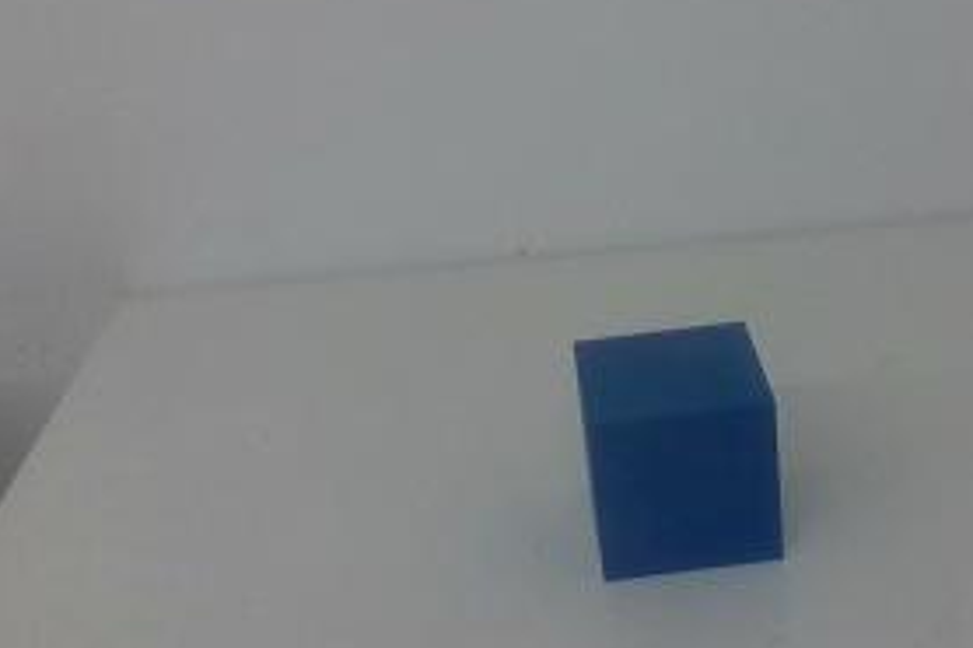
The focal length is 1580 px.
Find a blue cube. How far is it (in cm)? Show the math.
Pixel: (680, 450)
Opposite edges: (668, 329), (697, 569)
Apparent size = √((697 - 668)² + (569 - 329)²) = 242 px
Physical size ≈ 6.8 cm
Depth = focal length × physical size / apparent size = 1580 × 6.8 / 242 = 44.4 cm
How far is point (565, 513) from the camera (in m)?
0.478
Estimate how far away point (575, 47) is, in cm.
60.5
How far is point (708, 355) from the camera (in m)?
0.439
